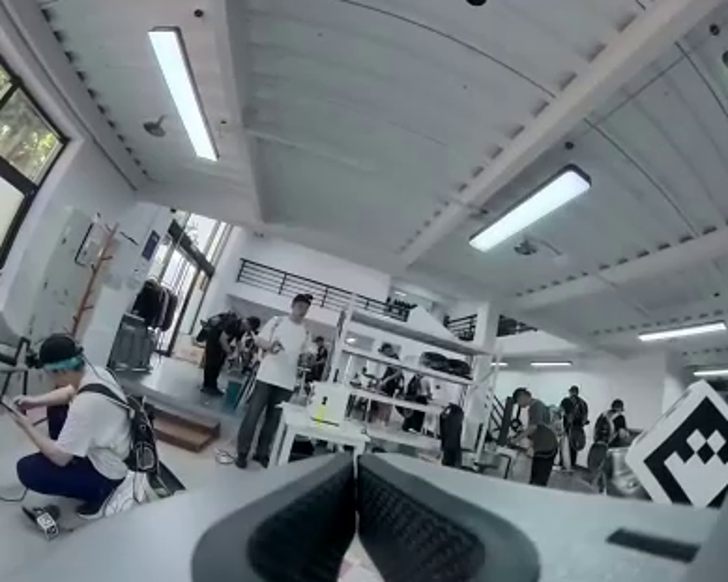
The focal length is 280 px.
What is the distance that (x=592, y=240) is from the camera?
7.468ft

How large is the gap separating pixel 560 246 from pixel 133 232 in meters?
5.14

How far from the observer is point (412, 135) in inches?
74.27

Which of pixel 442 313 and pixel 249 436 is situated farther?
pixel 442 313

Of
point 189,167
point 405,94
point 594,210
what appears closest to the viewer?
point 405,94

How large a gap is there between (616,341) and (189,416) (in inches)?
242.28

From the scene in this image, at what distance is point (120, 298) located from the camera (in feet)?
9.24

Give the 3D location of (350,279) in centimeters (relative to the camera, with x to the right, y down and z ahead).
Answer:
(-24.8, -21.8, 534.5)

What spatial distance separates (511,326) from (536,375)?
1376 millimetres

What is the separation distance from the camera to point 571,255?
102.49 inches

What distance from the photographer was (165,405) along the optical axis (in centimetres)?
264.8

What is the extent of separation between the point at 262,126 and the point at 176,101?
728 mm

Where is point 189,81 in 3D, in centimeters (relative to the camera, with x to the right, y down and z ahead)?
(-99.4, -125.3, 130.6)

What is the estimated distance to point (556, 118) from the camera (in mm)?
1254

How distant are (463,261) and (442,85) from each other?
2.28 metres

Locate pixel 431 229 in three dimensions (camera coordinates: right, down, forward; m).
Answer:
(0.683, -0.635, 2.828)

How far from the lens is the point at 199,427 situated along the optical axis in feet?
7.91

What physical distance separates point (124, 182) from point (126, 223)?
0.55m

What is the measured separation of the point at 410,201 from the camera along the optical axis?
2.60 meters

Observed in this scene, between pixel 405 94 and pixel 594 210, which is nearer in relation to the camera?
pixel 405 94

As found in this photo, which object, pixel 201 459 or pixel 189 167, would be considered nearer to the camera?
pixel 201 459

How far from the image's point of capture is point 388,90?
1.58 metres

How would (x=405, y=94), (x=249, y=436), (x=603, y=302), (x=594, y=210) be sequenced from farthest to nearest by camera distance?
(x=603, y=302) → (x=249, y=436) → (x=594, y=210) → (x=405, y=94)
